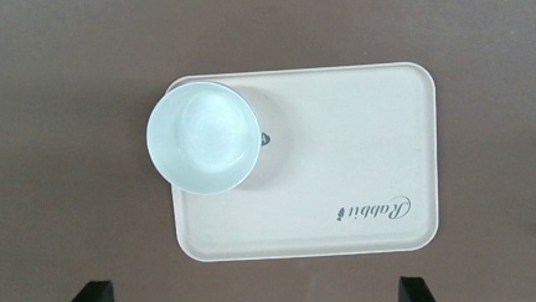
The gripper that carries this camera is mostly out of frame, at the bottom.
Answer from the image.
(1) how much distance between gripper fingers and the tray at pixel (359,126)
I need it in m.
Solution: 0.398
